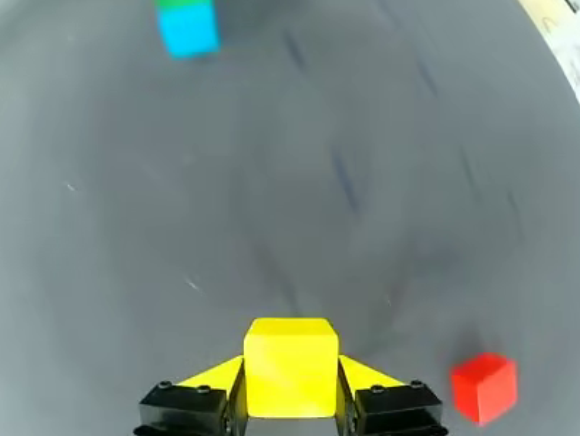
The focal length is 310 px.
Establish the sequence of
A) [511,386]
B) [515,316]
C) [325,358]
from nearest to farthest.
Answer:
[325,358]
[511,386]
[515,316]

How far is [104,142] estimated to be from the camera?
159 millimetres

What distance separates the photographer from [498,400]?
11.9cm

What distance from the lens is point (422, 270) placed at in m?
0.16

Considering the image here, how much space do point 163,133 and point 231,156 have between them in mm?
44

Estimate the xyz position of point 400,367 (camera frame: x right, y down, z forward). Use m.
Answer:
(0.063, 0.084, 0.150)

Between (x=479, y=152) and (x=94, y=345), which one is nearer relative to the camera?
(x=94, y=345)

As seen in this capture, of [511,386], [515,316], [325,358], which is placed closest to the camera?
[325,358]

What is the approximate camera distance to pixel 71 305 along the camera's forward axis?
0.14 m

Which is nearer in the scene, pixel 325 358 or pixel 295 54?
pixel 325 358

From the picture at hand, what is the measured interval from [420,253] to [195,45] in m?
0.18

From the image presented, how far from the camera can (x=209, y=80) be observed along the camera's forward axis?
0.548 feet

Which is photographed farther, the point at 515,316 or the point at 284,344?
the point at 515,316

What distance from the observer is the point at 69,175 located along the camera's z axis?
0.15m

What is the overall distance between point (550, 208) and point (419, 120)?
0.13 meters

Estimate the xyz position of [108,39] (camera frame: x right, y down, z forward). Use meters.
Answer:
(-0.135, -0.138, 0.170)

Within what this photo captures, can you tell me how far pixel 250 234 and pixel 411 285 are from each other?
3.63 inches

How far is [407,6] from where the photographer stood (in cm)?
18.6

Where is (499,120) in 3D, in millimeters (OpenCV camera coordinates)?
(150, -76, 176)

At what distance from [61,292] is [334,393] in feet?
0.55

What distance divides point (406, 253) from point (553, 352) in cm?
16.5

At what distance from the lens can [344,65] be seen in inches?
6.81

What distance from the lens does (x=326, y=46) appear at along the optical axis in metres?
0.17
